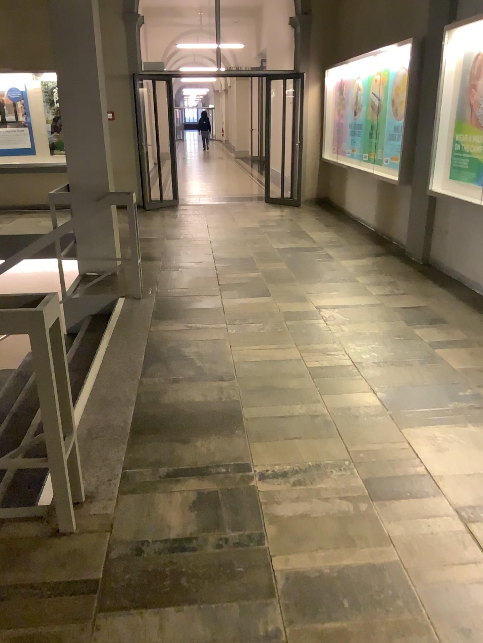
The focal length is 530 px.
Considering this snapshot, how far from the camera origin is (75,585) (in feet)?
5.86

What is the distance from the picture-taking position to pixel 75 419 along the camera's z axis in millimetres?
2670

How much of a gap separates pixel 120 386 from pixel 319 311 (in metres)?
1.80

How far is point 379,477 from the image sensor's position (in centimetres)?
232

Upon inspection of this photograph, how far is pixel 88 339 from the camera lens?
3.87 metres

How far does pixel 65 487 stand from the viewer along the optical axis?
6.60 ft

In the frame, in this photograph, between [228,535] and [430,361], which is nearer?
[228,535]

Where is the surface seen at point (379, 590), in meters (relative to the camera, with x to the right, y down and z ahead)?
(0.46, 0.91, 1.76)

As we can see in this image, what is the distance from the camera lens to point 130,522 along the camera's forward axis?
2.07m

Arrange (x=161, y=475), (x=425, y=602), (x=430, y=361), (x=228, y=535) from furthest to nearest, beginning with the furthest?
(x=430, y=361), (x=161, y=475), (x=228, y=535), (x=425, y=602)

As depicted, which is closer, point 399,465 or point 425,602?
point 425,602

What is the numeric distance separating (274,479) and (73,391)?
54.2 inches

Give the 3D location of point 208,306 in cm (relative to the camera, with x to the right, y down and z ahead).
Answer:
(-26, -7, 439)

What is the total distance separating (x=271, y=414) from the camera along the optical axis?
9.27 ft

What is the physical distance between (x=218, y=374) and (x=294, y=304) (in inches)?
54.0

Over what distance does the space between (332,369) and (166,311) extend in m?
1.57

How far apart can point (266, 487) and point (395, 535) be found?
0.54 metres

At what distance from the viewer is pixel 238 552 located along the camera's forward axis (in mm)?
1926

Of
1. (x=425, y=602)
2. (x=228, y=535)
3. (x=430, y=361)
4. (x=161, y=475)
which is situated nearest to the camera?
(x=425, y=602)

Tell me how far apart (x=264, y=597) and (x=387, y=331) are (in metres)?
2.49

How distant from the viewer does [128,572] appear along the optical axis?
184 centimetres

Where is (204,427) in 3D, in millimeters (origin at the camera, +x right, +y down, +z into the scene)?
(-187, 573, 2719)
